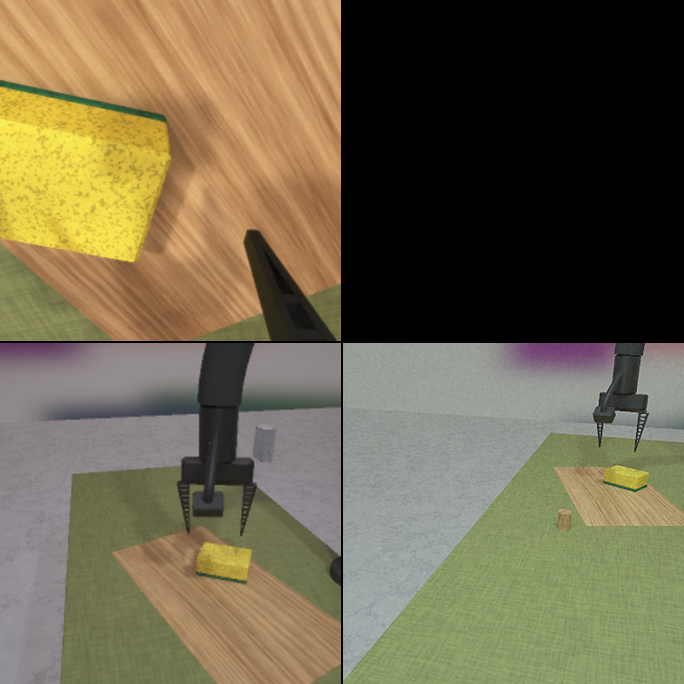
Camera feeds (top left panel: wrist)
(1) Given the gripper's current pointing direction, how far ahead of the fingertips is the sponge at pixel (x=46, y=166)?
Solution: Approx. 5.4 cm.
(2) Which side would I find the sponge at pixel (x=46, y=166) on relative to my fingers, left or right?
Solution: Left.
